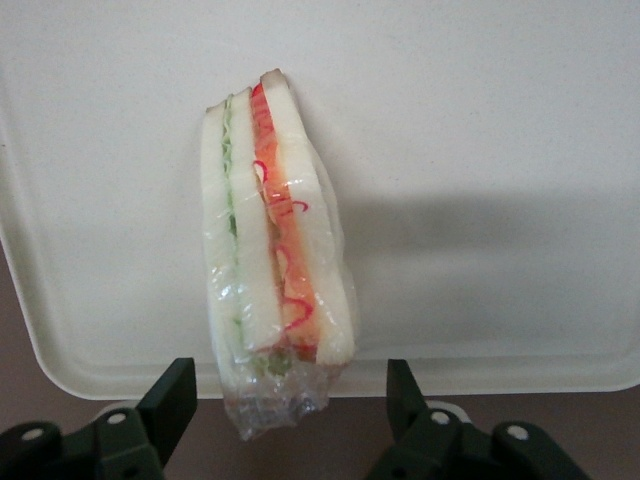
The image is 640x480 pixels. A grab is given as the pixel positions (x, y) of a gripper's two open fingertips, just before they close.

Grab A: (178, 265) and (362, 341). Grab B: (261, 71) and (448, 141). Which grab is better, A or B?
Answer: A

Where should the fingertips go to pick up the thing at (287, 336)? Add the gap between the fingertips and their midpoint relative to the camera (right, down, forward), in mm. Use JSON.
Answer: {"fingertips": [[185, 259], [363, 210]], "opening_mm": 75, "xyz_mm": [-20, -4, 154]}

